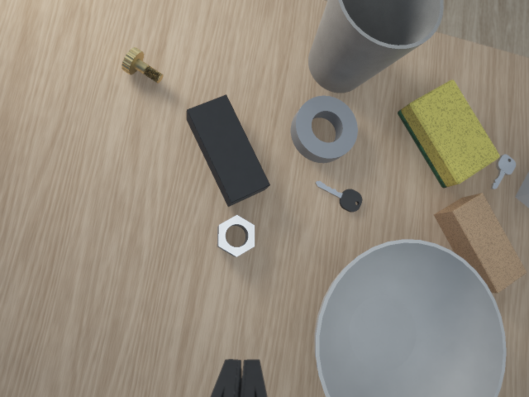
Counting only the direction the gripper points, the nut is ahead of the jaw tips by 20.9 centimeters.
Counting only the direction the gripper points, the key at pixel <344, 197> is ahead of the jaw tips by 25.8 centimeters.
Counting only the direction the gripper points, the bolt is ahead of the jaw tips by 27.5 centimeters.
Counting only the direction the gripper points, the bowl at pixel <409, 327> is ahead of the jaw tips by 19.9 centimeters.
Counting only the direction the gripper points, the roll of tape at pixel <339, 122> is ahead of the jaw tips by 28.9 centimeters.
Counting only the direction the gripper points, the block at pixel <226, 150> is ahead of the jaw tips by 23.7 centimeters.
